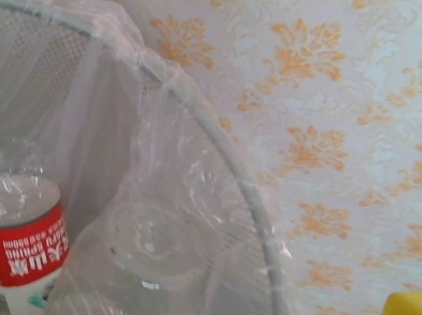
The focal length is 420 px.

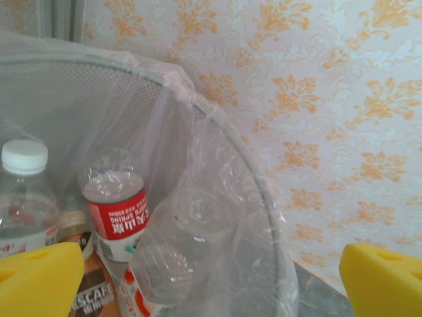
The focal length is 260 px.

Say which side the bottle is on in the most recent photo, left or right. Left
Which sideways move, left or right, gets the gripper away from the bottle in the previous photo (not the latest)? Right
